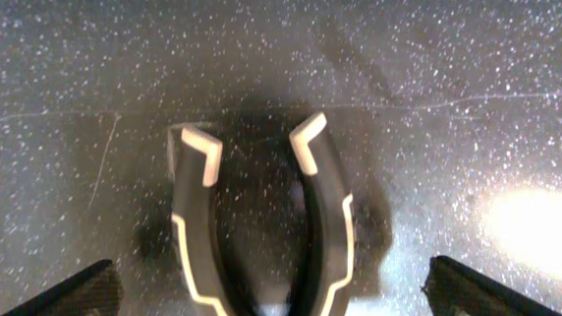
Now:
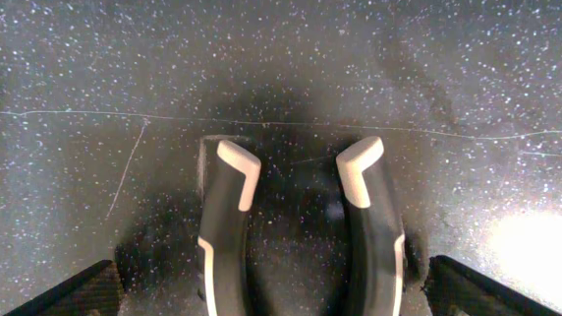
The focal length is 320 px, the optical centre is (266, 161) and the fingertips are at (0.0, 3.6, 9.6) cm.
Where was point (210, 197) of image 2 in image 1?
[179, 178]
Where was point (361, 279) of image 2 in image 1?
[318, 239]
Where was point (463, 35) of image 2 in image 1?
[391, 19]
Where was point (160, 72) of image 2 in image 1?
[126, 71]
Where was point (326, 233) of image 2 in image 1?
[288, 204]
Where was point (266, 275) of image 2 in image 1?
[238, 246]
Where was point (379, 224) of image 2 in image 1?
[328, 188]
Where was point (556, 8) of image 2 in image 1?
out of view
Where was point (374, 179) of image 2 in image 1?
[319, 148]
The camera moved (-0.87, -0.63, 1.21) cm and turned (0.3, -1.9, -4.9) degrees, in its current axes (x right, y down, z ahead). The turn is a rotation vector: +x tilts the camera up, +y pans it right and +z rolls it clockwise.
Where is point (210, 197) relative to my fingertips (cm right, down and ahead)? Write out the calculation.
In image 1: (179, 178)
Lens distortion: small
Without the rotation = (179, 178) rotated by (-0.3, 1.9, 4.9) degrees = (189, 173)
Shift in y = 173 − 197 = -24 px
Pixels from centre = 173 − 161 = 12 px
Depth = (focal length × move down − pixels from centre × move ahead) / shift = (320 × (-0.63) − 12 × 1.21) / (-24) = (-201.6 − 14.52) / (-24) = -216.12 / (-24) = 9.0 cm
Right of the camera = (x − centre x) × depth / focal length = (210 − 266) × 9.0 / 320 = -1.6 cm
Down from the camera = (y − centre y) × depth / focal length = (197 − 161) × 9.0 / 320 = 1.0 cm
From the fingertips = (right, down, depth) − fingertips = (-1.6, 1.0, 9.0) − (0.0, 3.6, 9.6) = (-1.6, -2.6, -0.6) cm
Would the fingertips close on that exact spot? no
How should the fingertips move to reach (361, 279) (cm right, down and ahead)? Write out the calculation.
In image 1: (318, 239)
Lens distortion: small
Without the rotation = (318, 239) rotated by (-0.3, 1.9, 4.9) degrees = (322, 246)
Shift in x = 322 − 361 = -39 px
Pixels from centre = 322 − 266 = 56 px
Depth = (focal length × move right − pixels from centre × move ahead) / shift = (320 × (-0.87) − 56 × 1.21) / (-39) = (-278.4 − 67.76) / (-39) = -346.16 / (-39) = 8.9 cm
Right of the camera = (x − centre x) × depth / focal length = (361 − 266) × 8.9 / 320 = 2.6 cm
Down from the camera = (y − centre y) × depth / focal length = (279 − 161) × 8.9 / 320 = 3.3 cm
From the fingertips = (right, down, depth) − fingertips = (2.6, 3.3, 8.9) − (0.0, 3.6, 9.6) = (2.6, -0.3, -0.7) cm
Would the fingertips close on that exact spot? maybe
